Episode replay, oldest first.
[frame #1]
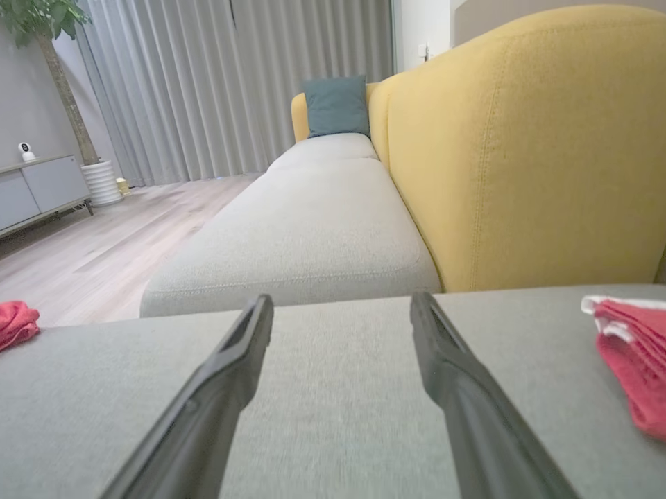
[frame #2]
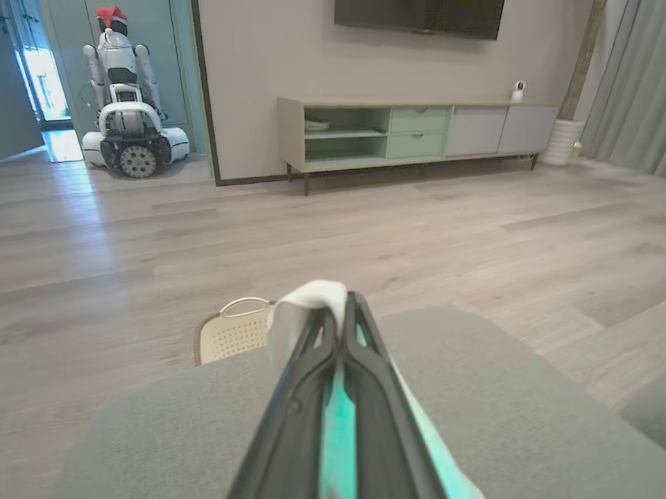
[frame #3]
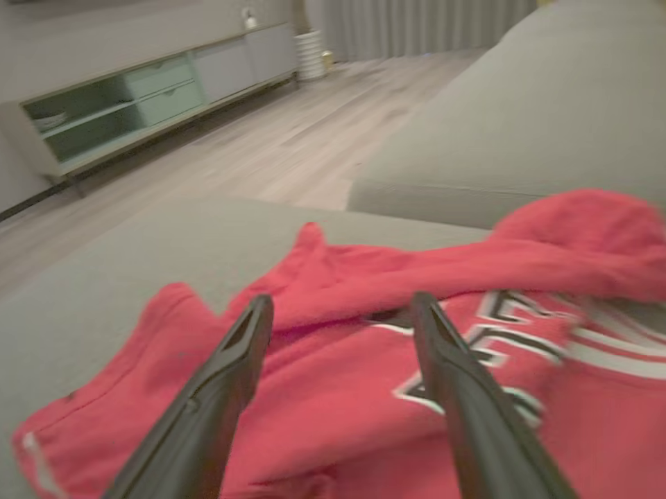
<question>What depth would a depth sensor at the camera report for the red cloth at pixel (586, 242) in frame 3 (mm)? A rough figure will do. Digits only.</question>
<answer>200</answer>
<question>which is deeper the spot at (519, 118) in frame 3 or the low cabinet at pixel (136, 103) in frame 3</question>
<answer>low cabinet at pixel (136, 103) in frame 3</answer>
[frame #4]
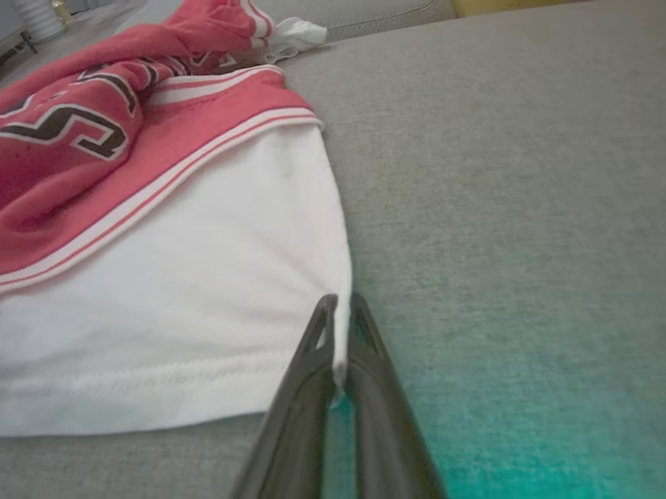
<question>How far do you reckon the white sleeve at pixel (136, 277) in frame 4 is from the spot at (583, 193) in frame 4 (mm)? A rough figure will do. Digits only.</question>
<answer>158</answer>
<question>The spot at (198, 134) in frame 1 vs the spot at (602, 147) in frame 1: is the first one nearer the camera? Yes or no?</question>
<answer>No.</answer>
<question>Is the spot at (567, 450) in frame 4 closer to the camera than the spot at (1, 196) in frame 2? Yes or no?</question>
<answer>Yes.</answer>
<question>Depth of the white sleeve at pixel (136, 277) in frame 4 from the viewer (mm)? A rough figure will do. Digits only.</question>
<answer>122</answer>
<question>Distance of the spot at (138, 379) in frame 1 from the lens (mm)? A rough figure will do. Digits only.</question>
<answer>320</answer>
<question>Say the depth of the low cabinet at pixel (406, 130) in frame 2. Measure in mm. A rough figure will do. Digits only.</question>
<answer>2145</answer>
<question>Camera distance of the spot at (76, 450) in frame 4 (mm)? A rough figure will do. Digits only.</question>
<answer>91</answer>
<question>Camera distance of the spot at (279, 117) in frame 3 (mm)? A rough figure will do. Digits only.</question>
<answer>2376</answer>
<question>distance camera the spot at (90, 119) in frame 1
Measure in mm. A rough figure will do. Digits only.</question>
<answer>3344</answer>
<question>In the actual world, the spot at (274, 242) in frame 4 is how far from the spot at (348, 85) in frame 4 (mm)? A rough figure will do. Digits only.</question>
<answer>121</answer>
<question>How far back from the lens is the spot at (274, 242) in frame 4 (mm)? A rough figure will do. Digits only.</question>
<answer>121</answer>
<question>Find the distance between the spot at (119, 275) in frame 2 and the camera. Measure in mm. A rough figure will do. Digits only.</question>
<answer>1205</answer>
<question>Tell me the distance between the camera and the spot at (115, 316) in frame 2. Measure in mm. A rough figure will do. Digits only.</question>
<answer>999</answer>
